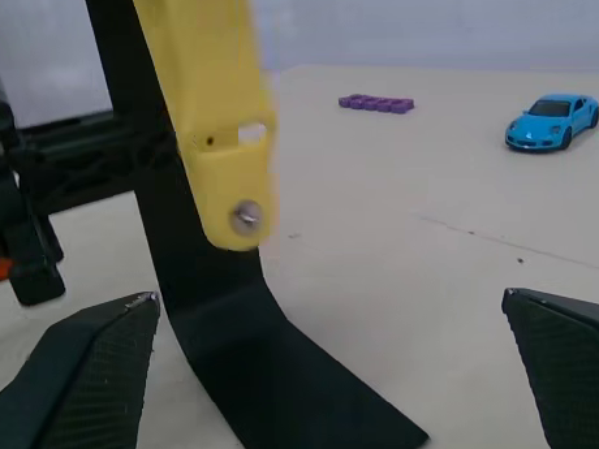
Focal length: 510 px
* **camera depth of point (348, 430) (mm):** 181
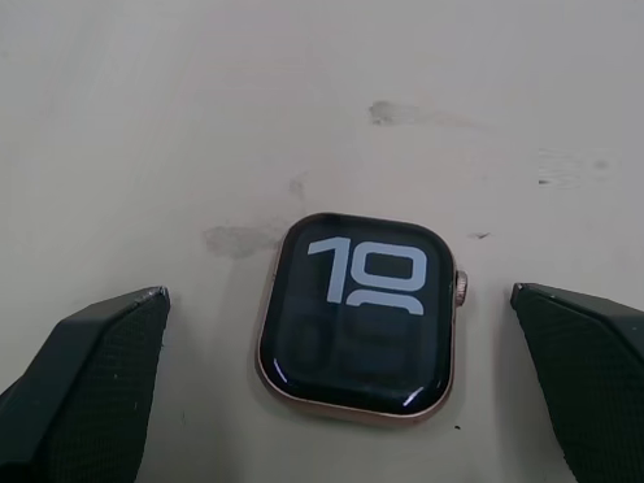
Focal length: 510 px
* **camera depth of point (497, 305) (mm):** 109
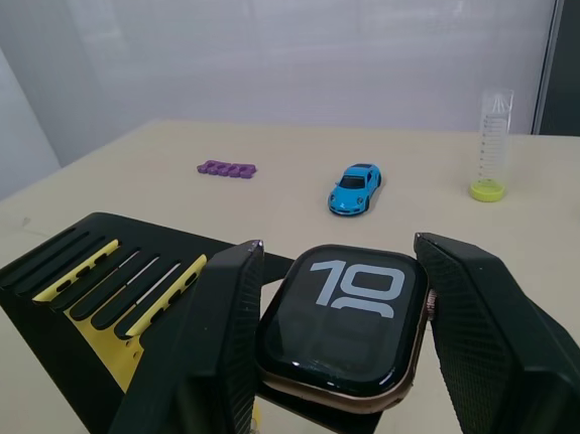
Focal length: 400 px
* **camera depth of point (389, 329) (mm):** 81
